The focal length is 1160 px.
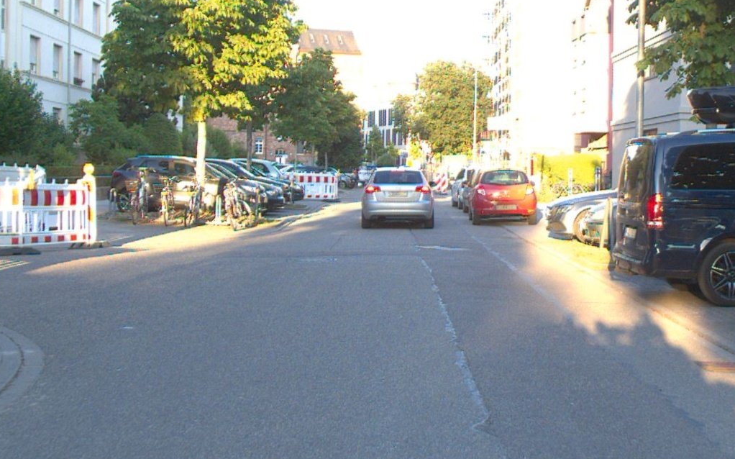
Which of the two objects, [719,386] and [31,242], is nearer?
[719,386]

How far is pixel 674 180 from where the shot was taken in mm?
12751

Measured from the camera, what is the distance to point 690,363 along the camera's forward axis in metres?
9.43

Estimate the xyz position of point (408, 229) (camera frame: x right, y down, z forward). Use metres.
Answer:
(1.03, 0.00, 28.78)

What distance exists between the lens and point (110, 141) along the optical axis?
2128 inches

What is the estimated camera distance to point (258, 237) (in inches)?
1035

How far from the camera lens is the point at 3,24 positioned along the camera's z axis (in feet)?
168

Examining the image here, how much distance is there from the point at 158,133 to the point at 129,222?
34306 mm

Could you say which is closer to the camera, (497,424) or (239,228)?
(497,424)

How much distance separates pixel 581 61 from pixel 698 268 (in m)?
59.2

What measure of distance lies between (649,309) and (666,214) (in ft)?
3.76

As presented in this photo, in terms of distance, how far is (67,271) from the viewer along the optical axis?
17161mm

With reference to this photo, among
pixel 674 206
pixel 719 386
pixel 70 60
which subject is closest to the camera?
pixel 719 386

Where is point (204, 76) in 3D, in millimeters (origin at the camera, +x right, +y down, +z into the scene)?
(-3936, -3556, 28681)

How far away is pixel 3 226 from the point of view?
77.1ft

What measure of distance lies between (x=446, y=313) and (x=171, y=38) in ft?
54.9

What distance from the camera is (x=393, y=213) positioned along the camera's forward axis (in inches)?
1060

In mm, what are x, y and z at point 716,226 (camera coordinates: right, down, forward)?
(3899, -15, 12698)

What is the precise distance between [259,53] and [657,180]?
16.9m

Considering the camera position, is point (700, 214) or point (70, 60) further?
point (70, 60)

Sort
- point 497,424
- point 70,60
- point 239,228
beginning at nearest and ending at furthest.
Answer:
point 497,424
point 239,228
point 70,60

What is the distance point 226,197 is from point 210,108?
2321 mm

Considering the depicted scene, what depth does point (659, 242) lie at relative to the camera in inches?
502
